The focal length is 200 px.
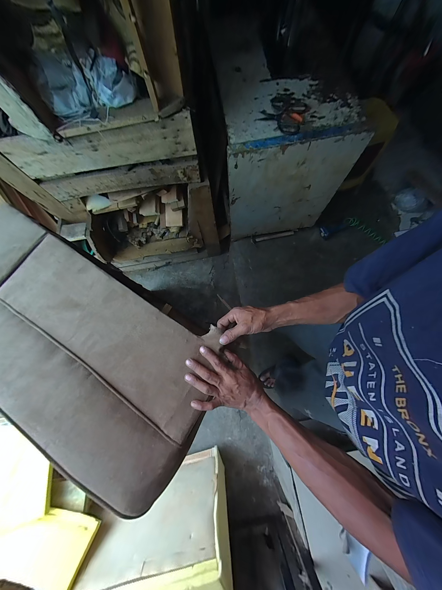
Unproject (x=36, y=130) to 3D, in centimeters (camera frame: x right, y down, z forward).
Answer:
(-58.5, -52.0, 62.6)

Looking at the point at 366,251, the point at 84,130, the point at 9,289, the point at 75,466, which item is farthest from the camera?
the point at 366,251

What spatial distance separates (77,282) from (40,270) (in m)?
0.11

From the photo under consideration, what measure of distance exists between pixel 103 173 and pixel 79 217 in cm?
32.9

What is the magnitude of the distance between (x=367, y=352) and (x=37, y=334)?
66.7 cm

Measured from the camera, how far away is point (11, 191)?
88.7 cm

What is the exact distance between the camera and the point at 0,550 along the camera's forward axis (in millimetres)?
795

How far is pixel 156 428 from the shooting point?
398mm

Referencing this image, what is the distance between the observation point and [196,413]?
1.325 feet

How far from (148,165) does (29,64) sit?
36.9 centimetres

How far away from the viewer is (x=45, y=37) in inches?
19.72

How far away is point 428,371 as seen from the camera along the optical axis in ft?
0.66

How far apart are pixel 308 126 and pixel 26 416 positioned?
125.2 centimetres

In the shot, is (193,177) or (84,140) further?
(193,177)

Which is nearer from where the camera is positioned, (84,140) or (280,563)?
(84,140)

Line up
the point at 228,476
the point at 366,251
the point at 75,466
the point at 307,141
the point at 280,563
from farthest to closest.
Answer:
1. the point at 366,251
2. the point at 228,476
3. the point at 280,563
4. the point at 307,141
5. the point at 75,466

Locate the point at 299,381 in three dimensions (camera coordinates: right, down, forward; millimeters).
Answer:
(302, 333, 762)

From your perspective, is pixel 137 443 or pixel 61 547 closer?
pixel 137 443

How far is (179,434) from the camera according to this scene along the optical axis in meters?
0.39

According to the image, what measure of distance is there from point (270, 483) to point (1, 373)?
1357 mm

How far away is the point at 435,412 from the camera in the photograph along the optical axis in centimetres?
19.5

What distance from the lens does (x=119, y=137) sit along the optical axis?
69.6 centimetres

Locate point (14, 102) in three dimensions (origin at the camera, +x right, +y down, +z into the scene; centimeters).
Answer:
(-57.6, -53.5, 55.1)
